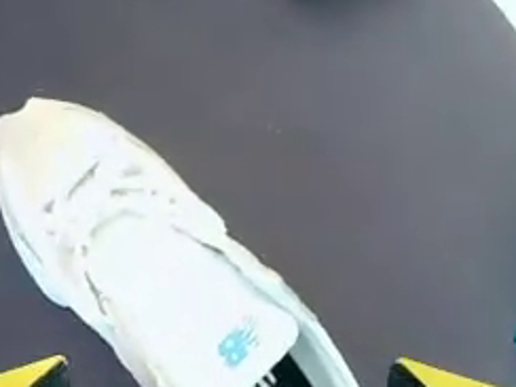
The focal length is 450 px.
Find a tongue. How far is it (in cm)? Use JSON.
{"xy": [212, 335], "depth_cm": 18.5}
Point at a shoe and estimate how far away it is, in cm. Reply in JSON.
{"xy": [119, 244], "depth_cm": 19.6}
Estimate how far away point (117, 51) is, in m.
0.323
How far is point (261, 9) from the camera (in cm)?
36.9
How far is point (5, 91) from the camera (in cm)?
29.2
